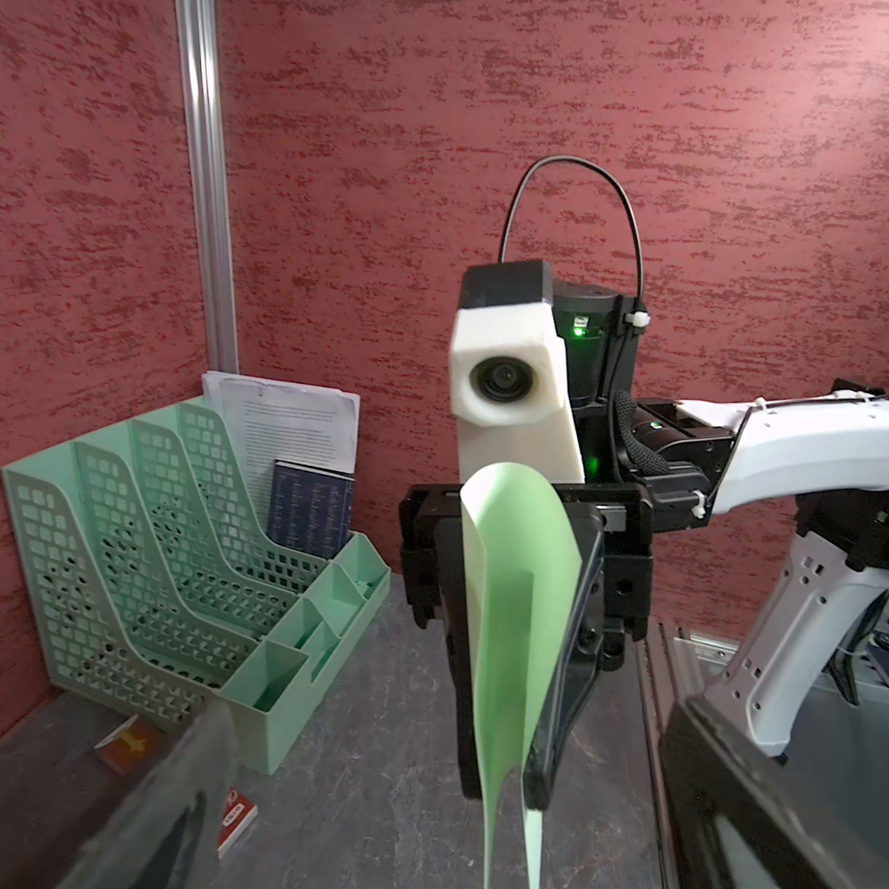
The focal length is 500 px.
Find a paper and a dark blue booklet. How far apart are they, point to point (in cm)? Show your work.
Paper: at (284, 421), depth ≈ 78.1 cm
Dark blue booklet: at (309, 510), depth ≈ 78.0 cm
Offset across the image ≈ 13.7 cm
Depth offset = 78.1 − 78.0 = 0.1 cm
Total distance = √(offset across the image² + depth offset²) = √(13.7² + 0.1²) = 13.7 cm
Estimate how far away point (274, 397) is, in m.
0.770
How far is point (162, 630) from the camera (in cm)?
66.1
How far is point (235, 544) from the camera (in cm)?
78.6
